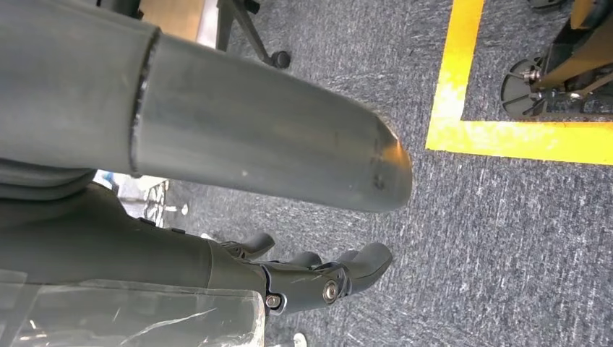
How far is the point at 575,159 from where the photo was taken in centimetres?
42.8

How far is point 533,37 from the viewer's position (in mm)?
481

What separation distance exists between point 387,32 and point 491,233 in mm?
468

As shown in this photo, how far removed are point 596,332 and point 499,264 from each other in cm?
12.5

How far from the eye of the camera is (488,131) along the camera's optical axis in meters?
0.513

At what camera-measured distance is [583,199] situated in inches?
16.34

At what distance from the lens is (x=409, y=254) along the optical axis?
58.4 centimetres

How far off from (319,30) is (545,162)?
634mm

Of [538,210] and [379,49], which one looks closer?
[538,210]

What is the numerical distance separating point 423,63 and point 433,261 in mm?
381

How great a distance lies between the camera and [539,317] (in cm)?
43.3

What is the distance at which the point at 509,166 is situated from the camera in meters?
0.483

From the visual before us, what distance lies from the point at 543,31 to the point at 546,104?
128mm

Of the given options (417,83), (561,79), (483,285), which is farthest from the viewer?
(417,83)

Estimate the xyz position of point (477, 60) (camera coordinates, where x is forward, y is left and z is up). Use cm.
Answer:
(54.0, -30.1, 20.5)

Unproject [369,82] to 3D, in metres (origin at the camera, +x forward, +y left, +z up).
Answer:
(0.707, -0.145, 0.218)

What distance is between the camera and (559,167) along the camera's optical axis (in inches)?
17.29

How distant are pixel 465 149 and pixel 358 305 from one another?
0.376 meters

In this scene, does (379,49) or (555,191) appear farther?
(379,49)

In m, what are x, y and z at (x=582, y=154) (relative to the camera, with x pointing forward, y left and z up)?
(0.423, -0.380, 0.032)

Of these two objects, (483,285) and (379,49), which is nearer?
(483,285)

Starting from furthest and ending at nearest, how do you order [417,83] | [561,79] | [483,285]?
[417,83] > [483,285] > [561,79]

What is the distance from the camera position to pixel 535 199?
45.5 centimetres
